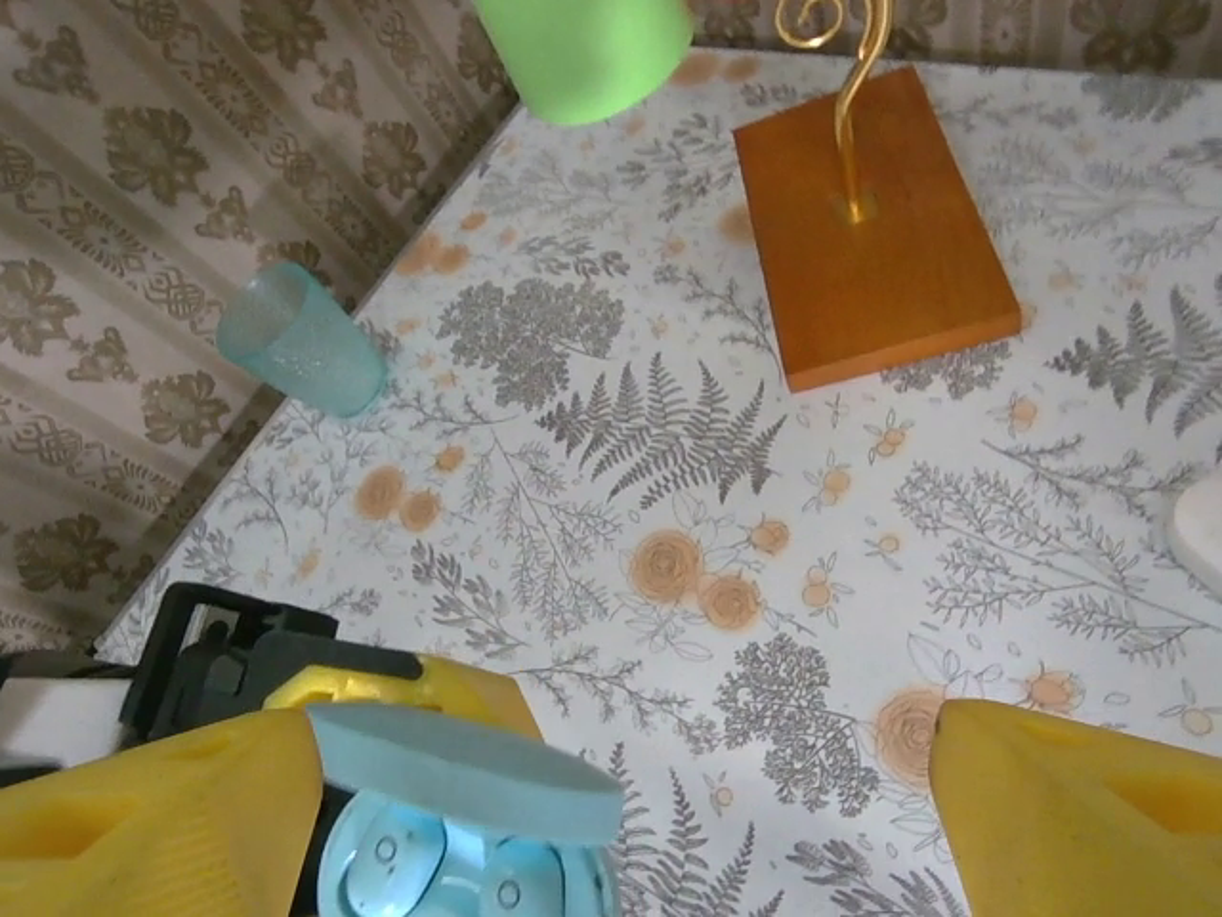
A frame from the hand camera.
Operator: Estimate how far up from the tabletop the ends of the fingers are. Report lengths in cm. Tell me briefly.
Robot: The drop is 26.6 centimetres.
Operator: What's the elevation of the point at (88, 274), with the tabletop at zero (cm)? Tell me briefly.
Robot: Its height is 13.5 centimetres.
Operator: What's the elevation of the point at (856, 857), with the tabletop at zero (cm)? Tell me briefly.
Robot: Its height is 0.0 centimetres.
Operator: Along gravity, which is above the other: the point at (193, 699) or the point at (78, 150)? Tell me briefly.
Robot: It's the point at (193, 699).
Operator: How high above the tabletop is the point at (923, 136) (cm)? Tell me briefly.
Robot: Its height is 1.8 centimetres.
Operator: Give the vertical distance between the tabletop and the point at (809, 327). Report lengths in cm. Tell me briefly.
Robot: Its height is 1.7 centimetres.
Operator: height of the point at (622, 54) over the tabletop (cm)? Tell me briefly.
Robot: Its height is 18.9 centimetres.
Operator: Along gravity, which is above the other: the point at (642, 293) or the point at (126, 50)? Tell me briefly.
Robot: It's the point at (126, 50).
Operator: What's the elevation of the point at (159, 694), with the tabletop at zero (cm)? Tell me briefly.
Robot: Its height is 23.4 centimetres.
